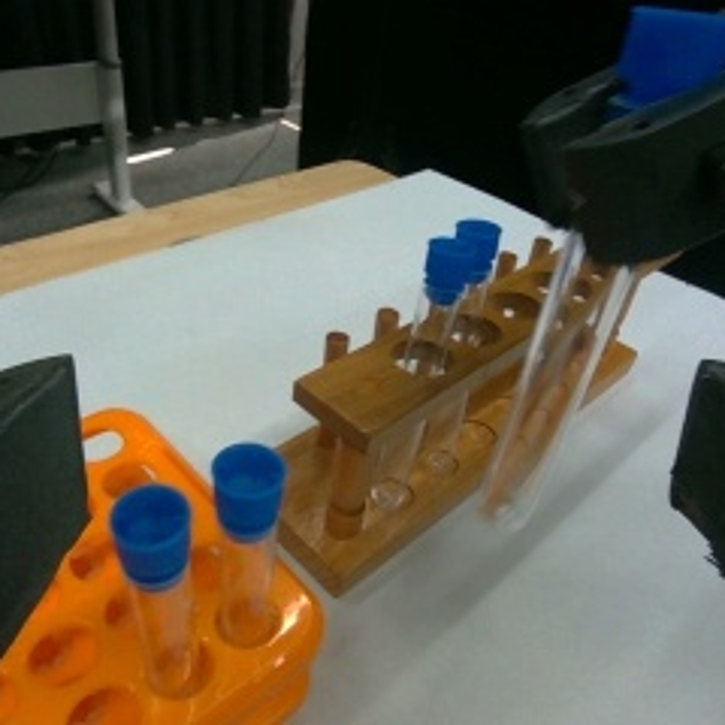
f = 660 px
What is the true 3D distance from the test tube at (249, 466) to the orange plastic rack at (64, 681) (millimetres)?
~83 mm.

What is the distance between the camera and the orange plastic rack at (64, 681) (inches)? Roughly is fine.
~7 in.

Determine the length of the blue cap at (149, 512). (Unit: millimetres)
~21 mm.

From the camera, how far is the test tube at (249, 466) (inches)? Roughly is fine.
~6 in.

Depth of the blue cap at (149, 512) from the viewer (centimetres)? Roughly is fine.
~13 cm.

